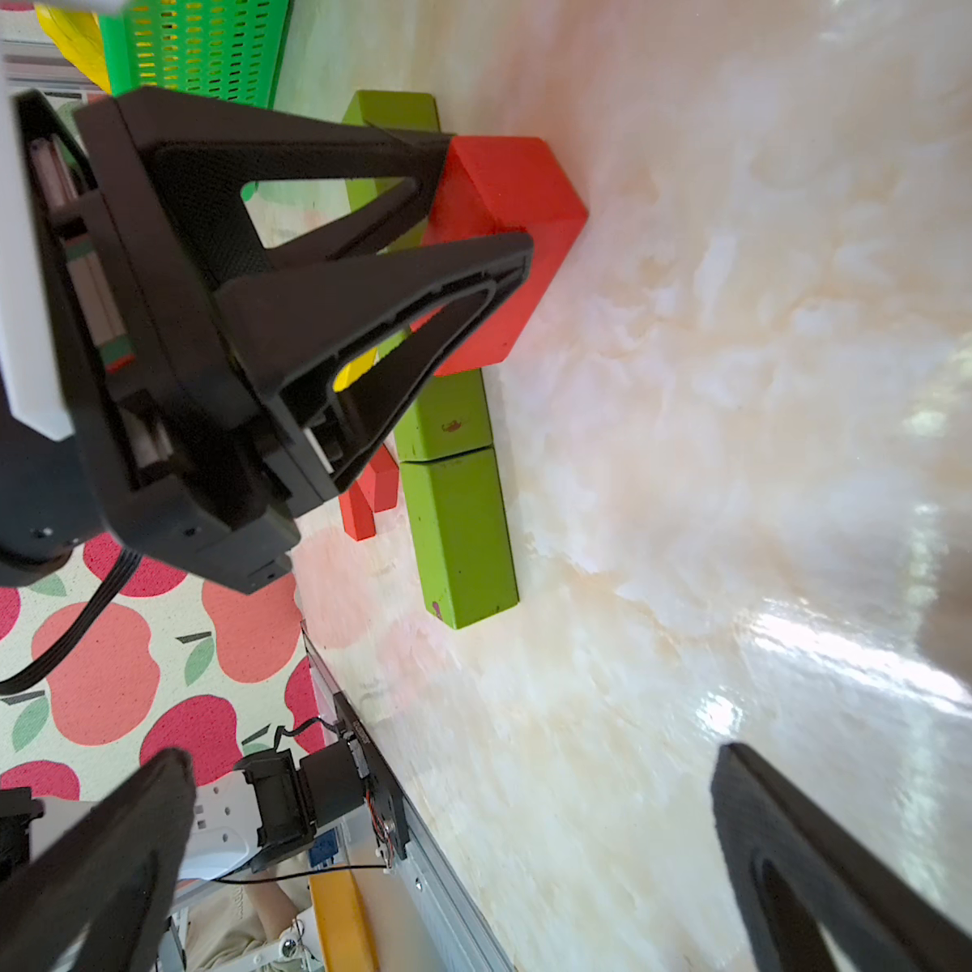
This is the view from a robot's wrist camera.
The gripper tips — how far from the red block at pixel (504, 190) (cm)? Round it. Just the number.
12

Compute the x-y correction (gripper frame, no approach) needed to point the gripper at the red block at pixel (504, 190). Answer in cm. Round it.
1 right / 9 up

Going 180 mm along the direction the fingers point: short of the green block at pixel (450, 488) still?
No.

